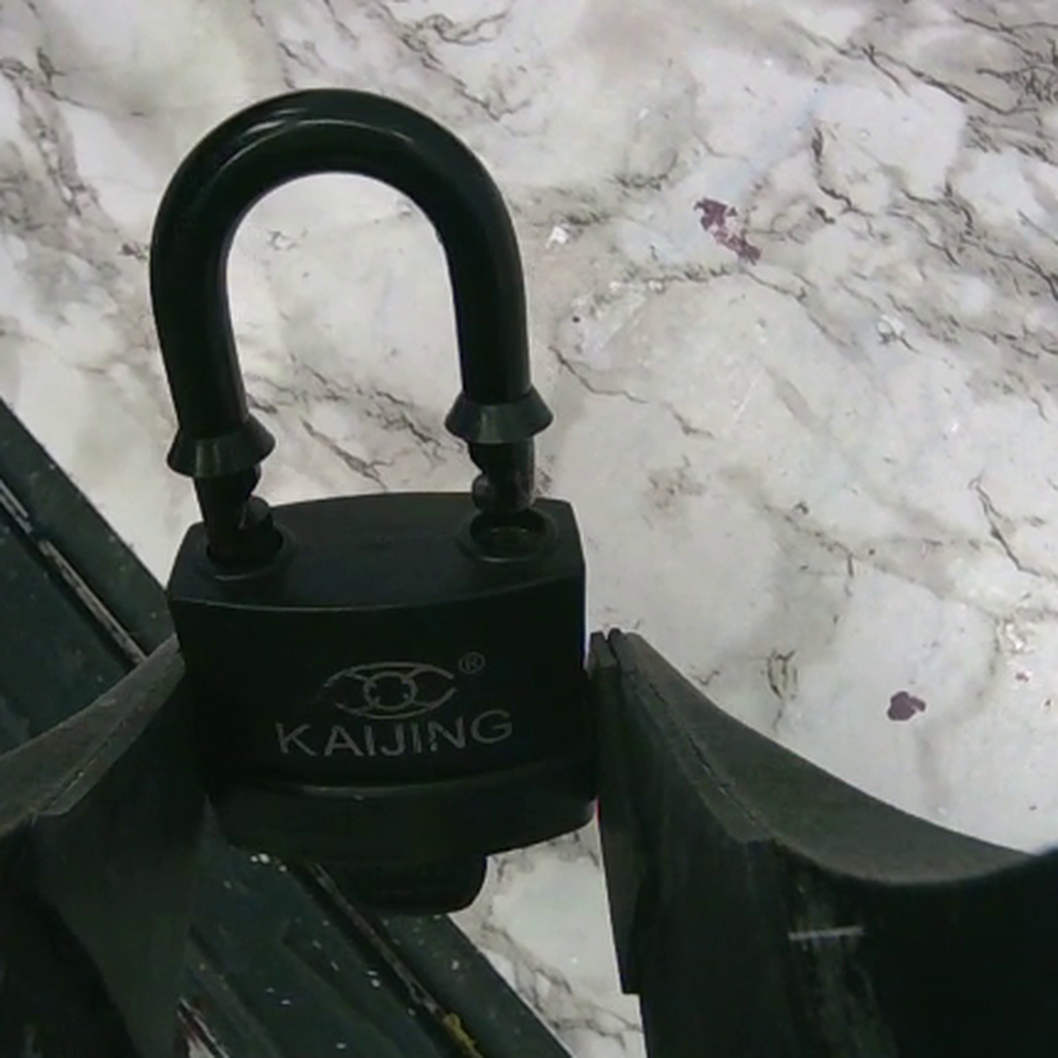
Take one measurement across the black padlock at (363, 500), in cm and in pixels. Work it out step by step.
Real span ≈ 4.2 cm
Opposite edges: (203, 510), (534, 491)
Span in the image = √((534 − 203)² + (510 − 491)²) = 332 px
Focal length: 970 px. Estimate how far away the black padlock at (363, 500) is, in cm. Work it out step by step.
Depth = focal length × real span ÷ span in the image = 970 × 4.2 ÷ 332 = 12.3 cm
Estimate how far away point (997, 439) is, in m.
0.261
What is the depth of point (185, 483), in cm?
33.3
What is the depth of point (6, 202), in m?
0.364
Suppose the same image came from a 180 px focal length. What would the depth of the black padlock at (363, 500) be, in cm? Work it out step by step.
Depth = focal length × real span ÷ span in the image = 180 × 4.2 ÷ 332 = 2.3 cm
